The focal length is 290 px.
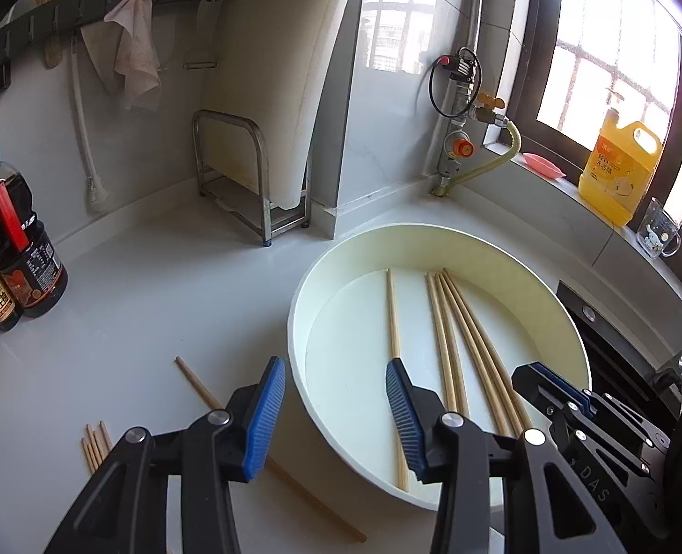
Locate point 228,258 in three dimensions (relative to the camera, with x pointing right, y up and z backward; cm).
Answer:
(-14.9, 2.6, -35.9)

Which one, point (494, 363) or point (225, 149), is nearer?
point (494, 363)

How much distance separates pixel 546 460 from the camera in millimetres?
50

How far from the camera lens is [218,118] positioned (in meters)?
0.32

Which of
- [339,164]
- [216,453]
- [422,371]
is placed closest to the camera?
[216,453]

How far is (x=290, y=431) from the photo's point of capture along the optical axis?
0.700 ft

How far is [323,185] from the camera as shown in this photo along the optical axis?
38.3cm

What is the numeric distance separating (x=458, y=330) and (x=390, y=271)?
10.4 cm

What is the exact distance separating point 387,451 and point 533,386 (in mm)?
118

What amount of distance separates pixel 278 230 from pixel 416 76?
320 mm

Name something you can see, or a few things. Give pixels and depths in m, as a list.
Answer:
- table (149, 306): 0.284 m
- loose chopstick (195, 382): 0.229 m

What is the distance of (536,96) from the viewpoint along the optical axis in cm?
45.1

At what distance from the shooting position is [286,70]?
0.24m

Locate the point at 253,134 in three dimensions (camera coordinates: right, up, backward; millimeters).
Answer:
(-98, 162, -284)

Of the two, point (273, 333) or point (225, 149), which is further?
point (225, 149)

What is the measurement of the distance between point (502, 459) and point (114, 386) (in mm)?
317

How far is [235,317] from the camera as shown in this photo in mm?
293

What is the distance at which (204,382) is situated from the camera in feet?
0.77
